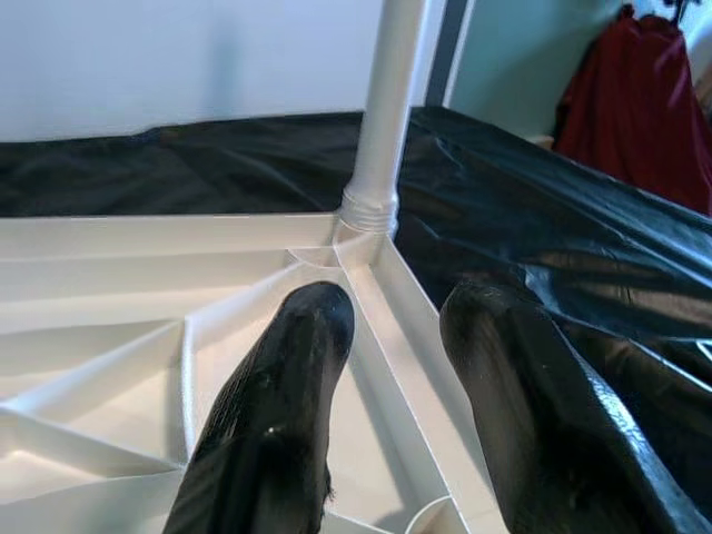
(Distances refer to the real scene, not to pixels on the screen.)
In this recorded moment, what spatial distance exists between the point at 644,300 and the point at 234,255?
0.356 metres

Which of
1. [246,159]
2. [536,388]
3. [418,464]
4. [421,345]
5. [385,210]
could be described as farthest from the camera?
[246,159]

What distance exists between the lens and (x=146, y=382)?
0.244m

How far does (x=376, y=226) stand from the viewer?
0.367 meters

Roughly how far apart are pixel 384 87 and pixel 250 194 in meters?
0.195

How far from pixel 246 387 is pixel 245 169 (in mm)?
461

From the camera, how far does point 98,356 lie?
24.3cm

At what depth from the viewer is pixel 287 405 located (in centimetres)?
6.2

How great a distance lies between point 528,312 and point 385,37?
28.7 centimetres

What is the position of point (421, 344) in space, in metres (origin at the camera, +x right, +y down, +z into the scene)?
(0.039, 0.051, 0.289)

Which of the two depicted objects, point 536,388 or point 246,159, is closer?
point 536,388

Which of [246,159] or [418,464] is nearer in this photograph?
[418,464]

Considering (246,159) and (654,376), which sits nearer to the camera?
(654,376)

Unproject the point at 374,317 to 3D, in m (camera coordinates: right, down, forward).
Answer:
(0.009, 0.037, 0.318)

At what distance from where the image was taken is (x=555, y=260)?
43.1 cm

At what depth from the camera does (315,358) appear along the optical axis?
0.070 meters

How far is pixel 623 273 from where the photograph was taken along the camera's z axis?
0.430 meters

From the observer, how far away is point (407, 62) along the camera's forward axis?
31.3 cm

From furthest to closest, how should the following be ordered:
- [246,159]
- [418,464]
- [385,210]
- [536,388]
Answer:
[246,159]
[385,210]
[418,464]
[536,388]

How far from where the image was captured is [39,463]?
0.657ft

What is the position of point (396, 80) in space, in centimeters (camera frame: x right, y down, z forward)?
(2.5, -13.3, 31.9)

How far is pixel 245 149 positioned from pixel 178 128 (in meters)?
0.105

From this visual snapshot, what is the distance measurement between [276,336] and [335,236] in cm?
30.2
